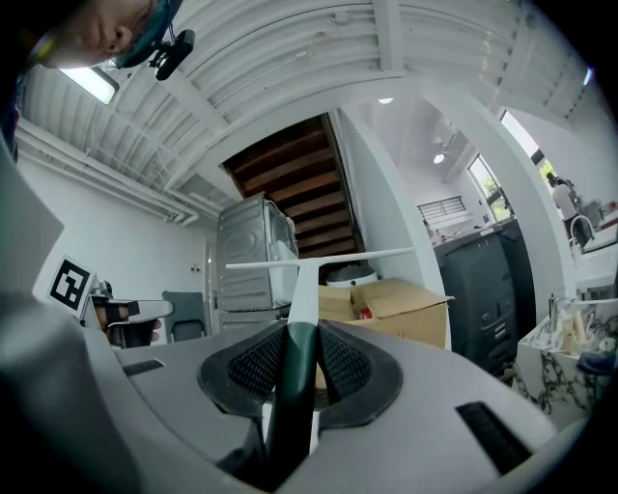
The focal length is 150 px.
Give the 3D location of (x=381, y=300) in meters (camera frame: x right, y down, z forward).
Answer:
(0.296, 0.217, 0.530)

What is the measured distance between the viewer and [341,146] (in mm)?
1470

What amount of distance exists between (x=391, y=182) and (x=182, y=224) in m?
2.729

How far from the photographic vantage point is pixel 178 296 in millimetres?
1523

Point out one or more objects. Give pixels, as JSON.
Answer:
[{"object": "white blade", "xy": [317, 262]}]

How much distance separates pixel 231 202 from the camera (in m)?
2.291

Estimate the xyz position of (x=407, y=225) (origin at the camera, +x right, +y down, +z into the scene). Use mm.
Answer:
(490, -105, 641)

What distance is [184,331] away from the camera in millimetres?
1427

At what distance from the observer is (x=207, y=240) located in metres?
2.379

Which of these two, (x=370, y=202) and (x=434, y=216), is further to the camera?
(x=434, y=216)

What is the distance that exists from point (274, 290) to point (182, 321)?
1735mm

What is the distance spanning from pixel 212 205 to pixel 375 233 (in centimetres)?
210.1

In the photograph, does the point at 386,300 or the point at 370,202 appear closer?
the point at 386,300

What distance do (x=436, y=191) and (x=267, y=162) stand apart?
7144 millimetres

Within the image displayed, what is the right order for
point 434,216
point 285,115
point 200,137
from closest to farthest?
point 285,115 < point 200,137 < point 434,216

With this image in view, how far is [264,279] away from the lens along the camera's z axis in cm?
86.9

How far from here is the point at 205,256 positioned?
225.9 cm

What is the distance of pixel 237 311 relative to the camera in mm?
877
